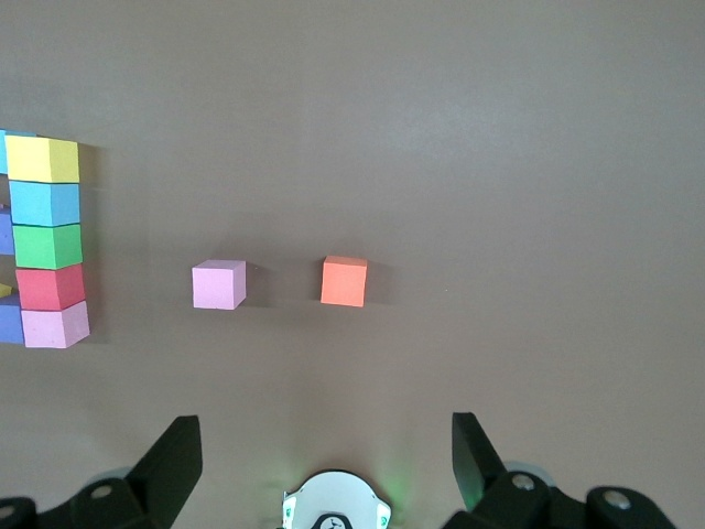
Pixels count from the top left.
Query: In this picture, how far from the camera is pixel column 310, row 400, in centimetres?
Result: Roughly 71 cm.
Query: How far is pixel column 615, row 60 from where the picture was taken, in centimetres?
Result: Roughly 59 cm.
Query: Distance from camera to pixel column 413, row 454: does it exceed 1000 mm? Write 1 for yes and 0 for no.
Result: 0
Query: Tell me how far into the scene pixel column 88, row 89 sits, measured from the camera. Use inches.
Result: Roughly 25 in.
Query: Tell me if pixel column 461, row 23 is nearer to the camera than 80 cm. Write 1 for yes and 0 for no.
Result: 1
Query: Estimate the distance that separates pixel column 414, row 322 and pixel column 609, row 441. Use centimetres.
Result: Roughly 39 cm.
